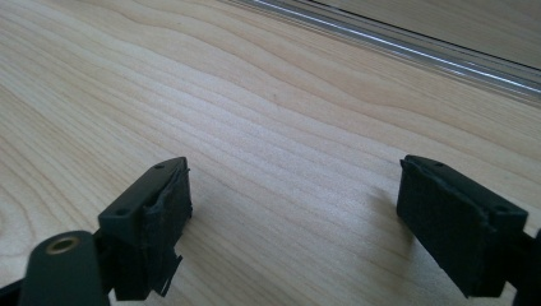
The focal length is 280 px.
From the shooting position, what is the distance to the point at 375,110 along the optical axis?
0.415ft

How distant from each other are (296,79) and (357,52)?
0.04 metres

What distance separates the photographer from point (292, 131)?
0.396 ft

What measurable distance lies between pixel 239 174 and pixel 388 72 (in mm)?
91

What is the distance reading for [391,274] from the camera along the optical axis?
0.306ft

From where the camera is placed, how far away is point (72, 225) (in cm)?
10.1

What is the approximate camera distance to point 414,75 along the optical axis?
0.449 feet

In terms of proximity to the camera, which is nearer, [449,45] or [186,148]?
[186,148]

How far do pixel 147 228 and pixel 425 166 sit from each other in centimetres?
7.5

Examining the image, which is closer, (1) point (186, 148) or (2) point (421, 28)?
(1) point (186, 148)

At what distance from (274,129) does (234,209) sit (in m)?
0.04

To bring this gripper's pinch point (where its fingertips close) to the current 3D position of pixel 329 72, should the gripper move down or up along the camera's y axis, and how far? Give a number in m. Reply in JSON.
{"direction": "up", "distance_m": 0.047}

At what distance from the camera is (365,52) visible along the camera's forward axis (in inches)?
5.70

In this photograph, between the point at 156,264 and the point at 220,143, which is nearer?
the point at 156,264

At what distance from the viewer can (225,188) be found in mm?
108

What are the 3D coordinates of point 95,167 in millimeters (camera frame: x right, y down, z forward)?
(-71, 6, 112)

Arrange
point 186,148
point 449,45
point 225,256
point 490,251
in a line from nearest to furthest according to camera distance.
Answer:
1. point 490,251
2. point 225,256
3. point 186,148
4. point 449,45

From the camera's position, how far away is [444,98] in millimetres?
130

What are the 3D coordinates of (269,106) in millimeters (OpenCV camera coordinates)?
(0, -21, 127)

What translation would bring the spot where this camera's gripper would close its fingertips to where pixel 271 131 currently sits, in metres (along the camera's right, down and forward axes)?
(-0.008, -0.016, 0.008)

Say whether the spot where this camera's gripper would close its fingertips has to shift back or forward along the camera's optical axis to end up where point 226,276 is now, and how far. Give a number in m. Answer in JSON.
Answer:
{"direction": "back", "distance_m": 0.019}

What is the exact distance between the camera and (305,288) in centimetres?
9.1

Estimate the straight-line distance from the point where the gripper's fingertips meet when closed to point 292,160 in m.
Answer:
0.004

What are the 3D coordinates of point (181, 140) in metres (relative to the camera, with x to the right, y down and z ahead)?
(-0.037, -0.005, 0.118)

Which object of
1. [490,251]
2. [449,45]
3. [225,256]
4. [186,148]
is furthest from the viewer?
[449,45]

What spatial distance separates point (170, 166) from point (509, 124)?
14.4cm

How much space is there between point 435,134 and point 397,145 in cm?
1.9
